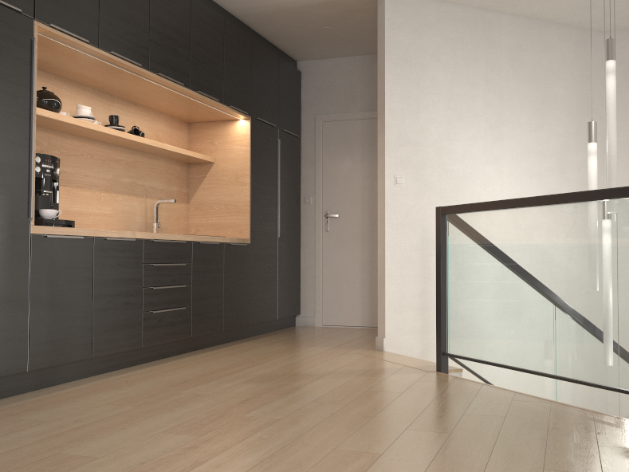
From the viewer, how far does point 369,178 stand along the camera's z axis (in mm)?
6952

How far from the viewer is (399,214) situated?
530cm

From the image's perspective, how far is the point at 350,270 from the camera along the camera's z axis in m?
6.99

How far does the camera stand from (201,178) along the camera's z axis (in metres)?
6.19

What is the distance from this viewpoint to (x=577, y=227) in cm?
332

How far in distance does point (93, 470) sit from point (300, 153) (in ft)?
17.0

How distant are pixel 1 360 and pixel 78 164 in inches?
71.4

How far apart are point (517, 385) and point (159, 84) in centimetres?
312

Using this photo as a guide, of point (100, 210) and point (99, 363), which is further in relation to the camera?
point (100, 210)

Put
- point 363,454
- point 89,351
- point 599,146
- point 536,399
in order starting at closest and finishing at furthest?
point 363,454 → point 536,399 → point 89,351 → point 599,146

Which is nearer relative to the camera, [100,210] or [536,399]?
[536,399]

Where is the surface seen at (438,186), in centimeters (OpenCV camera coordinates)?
(96, -38, 546)

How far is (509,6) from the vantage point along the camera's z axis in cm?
563

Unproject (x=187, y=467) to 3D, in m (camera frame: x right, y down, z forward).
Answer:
(-0.42, 0.76, 2.33)

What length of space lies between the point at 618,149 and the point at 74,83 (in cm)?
453

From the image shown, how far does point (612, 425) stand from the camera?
9.56 ft

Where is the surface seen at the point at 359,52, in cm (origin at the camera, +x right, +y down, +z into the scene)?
(44, -180, 690)

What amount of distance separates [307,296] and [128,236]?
9.95ft

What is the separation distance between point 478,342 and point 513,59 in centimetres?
285

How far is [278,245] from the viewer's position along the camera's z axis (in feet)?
21.7

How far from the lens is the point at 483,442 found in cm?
265

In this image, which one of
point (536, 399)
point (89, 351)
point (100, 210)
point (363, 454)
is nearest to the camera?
point (363, 454)
